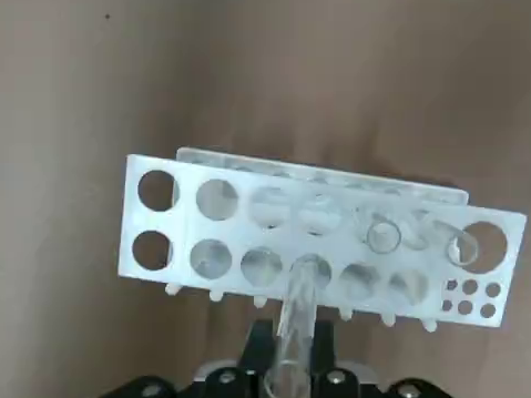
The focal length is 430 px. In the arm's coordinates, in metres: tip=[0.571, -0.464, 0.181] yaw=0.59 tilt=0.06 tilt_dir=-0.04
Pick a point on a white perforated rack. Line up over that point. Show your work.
White perforated rack: at (238, 226)
Spot straight below the gripper: (295, 343)
Gap right in the picture ≈ -0.032 m
Gap up in the picture ≈ 0.026 m
Picture right, in the arm's axes = (cos(yaw), sin(yaw)) = (cos(0.59), sin(0.59)) = (0.831, 0.556)
Picture up, in the arm's axes = (-sin(yaw), cos(yaw)) = (-0.556, 0.831)
Move = gap right * picture right + gap up * picture up = -0.032 * (0.831, 0.556) + 0.026 * (-0.556, 0.831) = (-0.041, 0.004) m
Target = tip + move = (0.571, -0.464) + (-0.041, 0.004) = (0.530, -0.460) m
Distance to move = sqrt((-0.041)^2 + 0.004^2) = 0.041 m
Lined up to begin with (within 0.02 m)? 0.041 >= 0.02, so no
